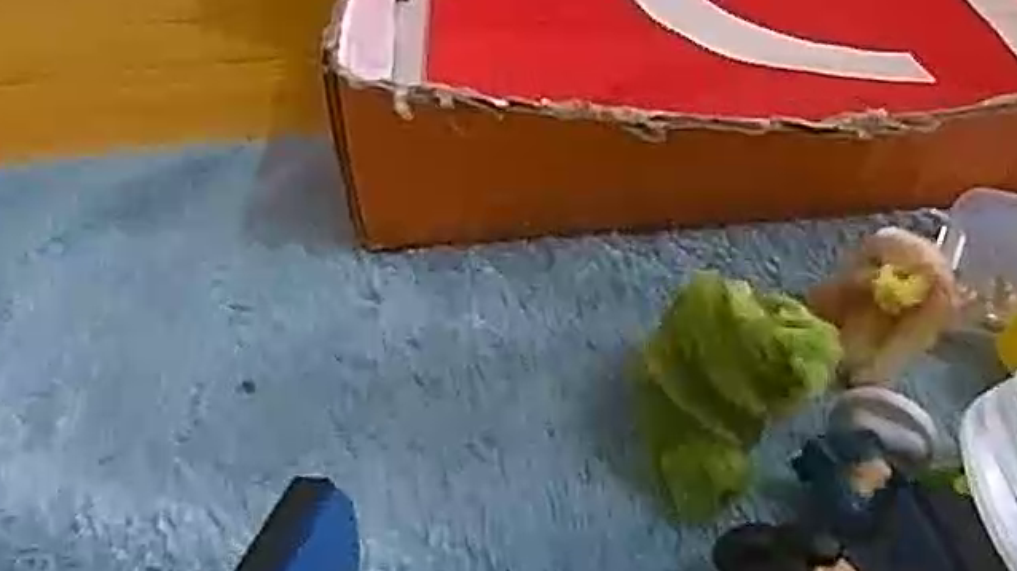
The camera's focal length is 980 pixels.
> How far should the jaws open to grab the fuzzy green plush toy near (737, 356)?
2.4 cm
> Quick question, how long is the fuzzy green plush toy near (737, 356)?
3.6 cm
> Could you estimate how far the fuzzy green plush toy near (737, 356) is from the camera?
15.3 cm
